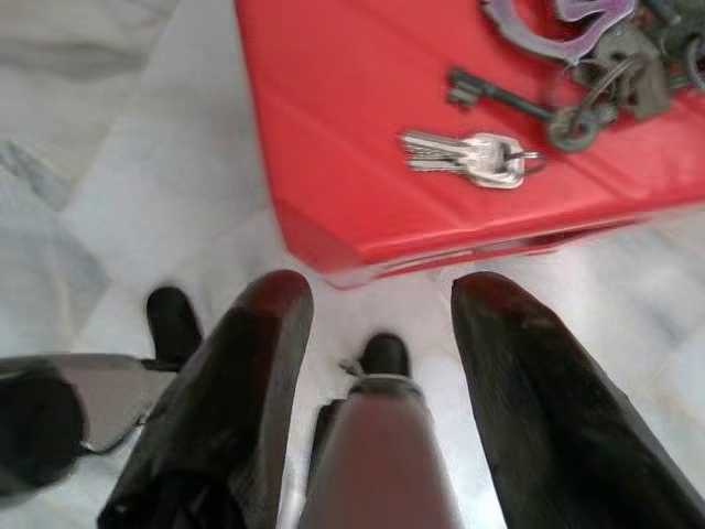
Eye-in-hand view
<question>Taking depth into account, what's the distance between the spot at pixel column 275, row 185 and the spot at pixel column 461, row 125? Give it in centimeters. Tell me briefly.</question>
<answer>approx 8.6 centimetres</answer>
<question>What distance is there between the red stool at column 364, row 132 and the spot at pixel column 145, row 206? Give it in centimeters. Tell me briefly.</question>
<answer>Straight line: 54.9 centimetres.</answer>
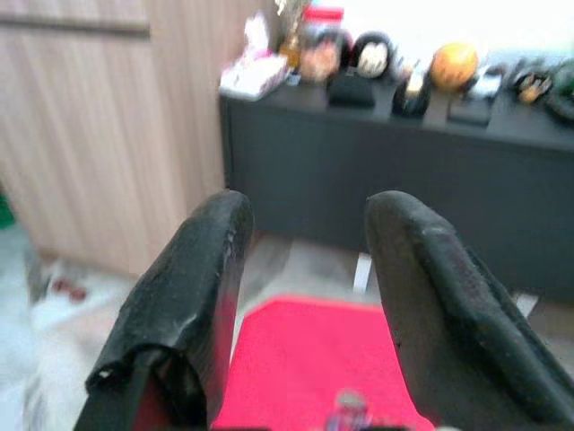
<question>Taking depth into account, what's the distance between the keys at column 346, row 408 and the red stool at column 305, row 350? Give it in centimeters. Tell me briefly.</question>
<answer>approx 7.7 centimetres</answer>
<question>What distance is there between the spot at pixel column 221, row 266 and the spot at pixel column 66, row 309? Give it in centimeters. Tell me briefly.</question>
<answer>Straight line: 113.7 centimetres.</answer>
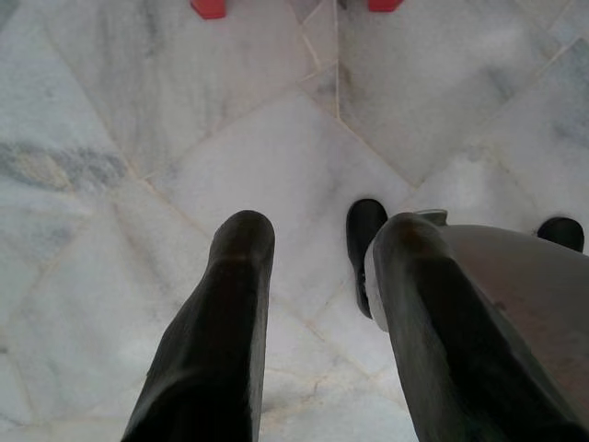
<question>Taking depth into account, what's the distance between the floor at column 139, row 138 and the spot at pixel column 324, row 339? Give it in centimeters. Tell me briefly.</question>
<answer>approx 46.9 centimetres</answer>
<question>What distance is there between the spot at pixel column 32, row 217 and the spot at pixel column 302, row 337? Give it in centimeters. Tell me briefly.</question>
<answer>Straight line: 53.0 centimetres.</answer>
